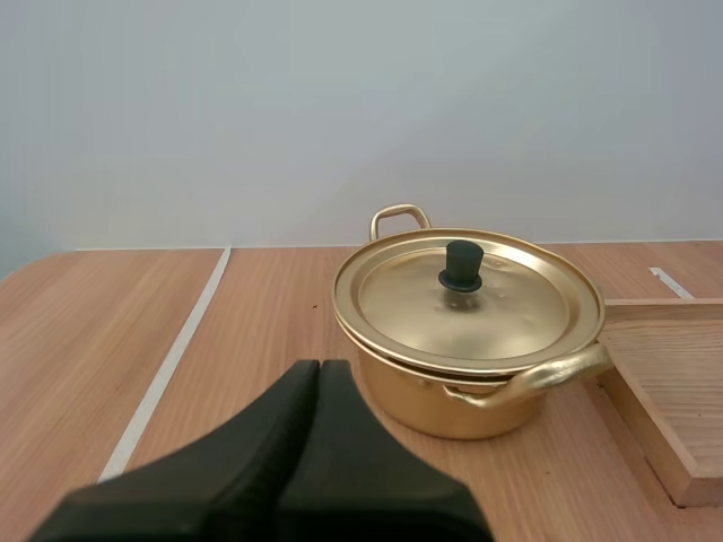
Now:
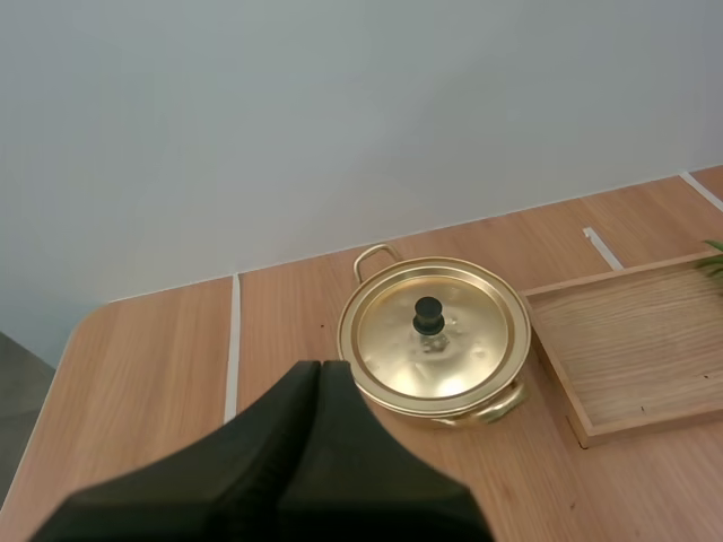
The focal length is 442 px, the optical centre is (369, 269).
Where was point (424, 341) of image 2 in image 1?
[451, 297]
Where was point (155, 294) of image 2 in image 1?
[131, 250]
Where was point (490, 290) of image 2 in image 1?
[545, 267]
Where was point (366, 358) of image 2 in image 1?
[368, 308]
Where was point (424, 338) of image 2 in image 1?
[451, 293]
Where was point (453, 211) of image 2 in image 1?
[494, 225]
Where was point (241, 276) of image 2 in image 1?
[234, 250]
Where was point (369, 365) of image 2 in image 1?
[371, 316]
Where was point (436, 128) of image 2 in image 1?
[493, 108]
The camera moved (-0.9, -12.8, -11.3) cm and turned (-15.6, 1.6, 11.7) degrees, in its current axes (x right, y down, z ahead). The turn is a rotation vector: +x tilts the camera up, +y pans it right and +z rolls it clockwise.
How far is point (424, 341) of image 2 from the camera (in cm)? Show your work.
Match in image 1: (451, 297)
Lens distortion: small
Corrected for the turn = (451, 297) rotated by (15.6, -1.6, -11.7) degrees = (432, 160)
Shift in y = 160 - 341 = -181 px
Pixels from centre = 160 - 269 = -109 px
Depth = (focal length * move down - pixels from centre * move ahead) / shift = (442 * (-12.8) - (-109) * (-11.3)) / (-181) = (-5657.6 - 1231.7) / (-181) = -6889.3 / (-181) = 38.1 cm
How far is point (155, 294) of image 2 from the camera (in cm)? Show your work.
Match in image 1: (131, 250)
Lens distortion: small
Corrected for the turn = (131, 250) rotated by (15.6, -1.6, -11.7) degrees = (95, 178)
Shift in y = 178 - 294 = -116 px
Pixels from centre = 178 - 269 = -91 px
Depth = (focal length * move down - pixels from centre * move ahead) / shift = (442 * (-12.8) - (-91) * (-11.3)) / (-116) = (-5657.6 - 1028.3) / (-116) = -6685.9 / (-116) = 57.6 cm
